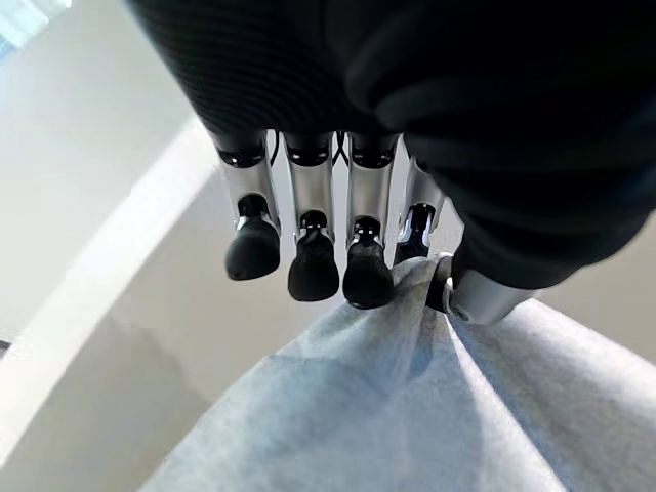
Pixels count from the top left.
Please tell me the depth of point (571, 426) as seen from the camera. (in meters)
Answer:
0.12 metres
How far from the camera would you say point (636, 368) is? (in meters)
Answer:
0.12 metres
In three-dimensional space, how far apart are point (411, 410) and point (636, 368)? (in meters)
Answer:
0.09 metres
Compute the depth of point (287, 369) in camera coordinates. (in meters)
Answer:
0.13 metres
